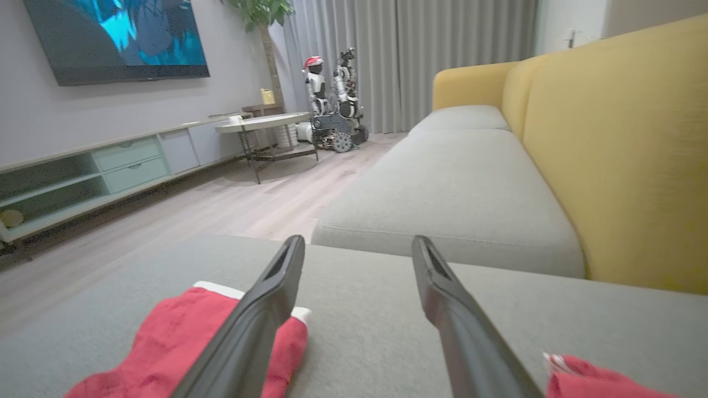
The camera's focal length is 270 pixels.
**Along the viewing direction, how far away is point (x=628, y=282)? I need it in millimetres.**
The camera sees point (x=628, y=282) at a depth of 405mm.

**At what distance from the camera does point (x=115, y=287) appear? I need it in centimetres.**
In this image, the depth of point (x=115, y=287) is roughly 44cm.

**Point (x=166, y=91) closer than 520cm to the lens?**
Yep.

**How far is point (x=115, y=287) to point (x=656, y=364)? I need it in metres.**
Measured point to point, point (x=115, y=287) and point (x=656, y=364) are 0.70m apart.

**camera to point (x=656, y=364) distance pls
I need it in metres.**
The range from the camera to point (x=656, y=364) is 0.22m.

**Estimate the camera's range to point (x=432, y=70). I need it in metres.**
Point (x=432, y=70) lies at roughly 3.13m from the camera.

